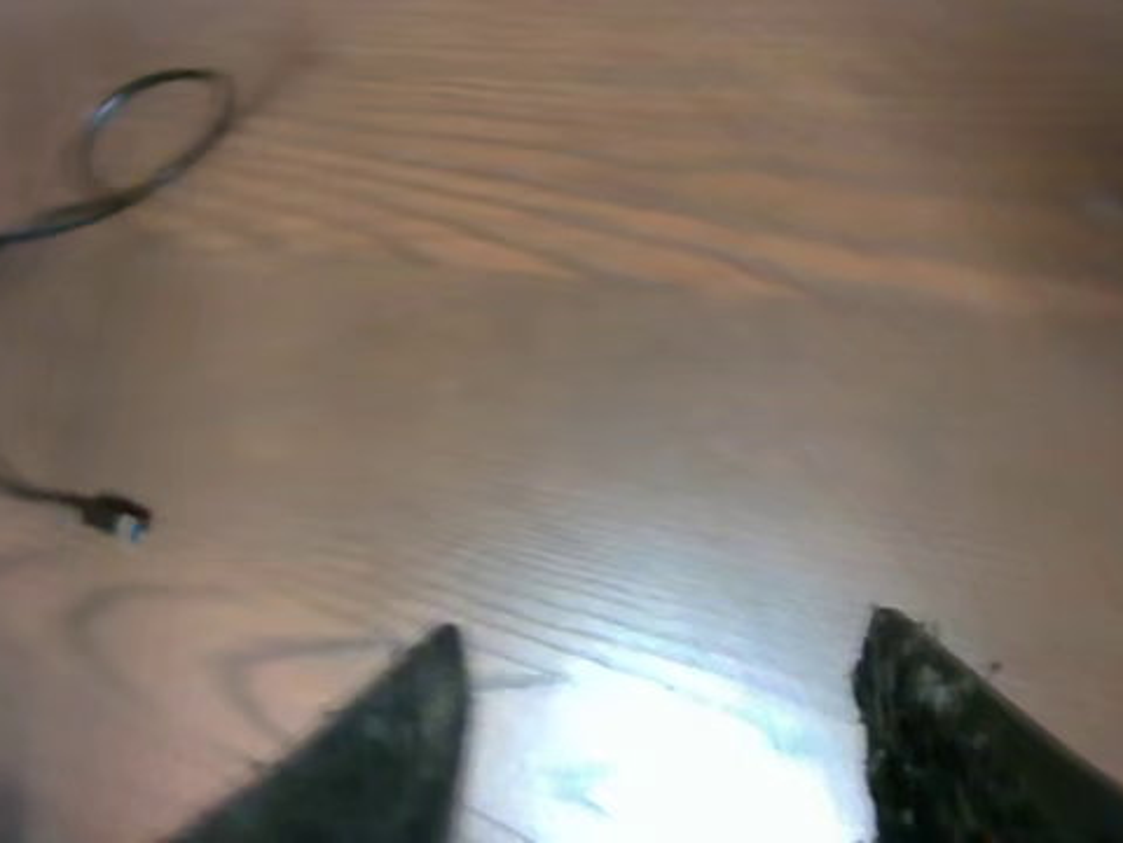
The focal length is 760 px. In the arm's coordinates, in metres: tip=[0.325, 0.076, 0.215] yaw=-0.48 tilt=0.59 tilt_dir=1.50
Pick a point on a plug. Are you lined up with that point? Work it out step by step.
Plug: at (118, 521)
Spot straight below the gripper: (793, 559)
Gap right in the picture ≈ -0.366 m
Gap up in the picture ≈ 0.011 m
Picture right, in the arm's axes = (cos(yaw), sin(yaw)) = (cos(-0.48), sin(-0.48)) = (0.887, -0.462)
Picture up, in the arm's axes = (-sin(yaw), cos(yaw)) = (0.462, 0.887)
Move = gap right · picture right + gap up · picture up = -0.366 · (0.887, -0.462) + 0.011 · (0.462, 0.887) = (-0.320, 0.179) m
Target = tip + move = (0.325, 0.076) + (-0.320, 0.179) = (0.005, 0.255) m
Length of the move = √((-0.320)² + 0.179²) = 0.367 m
Lined up (within 0.02 m)? 0.367 ≥ 0.02, so no
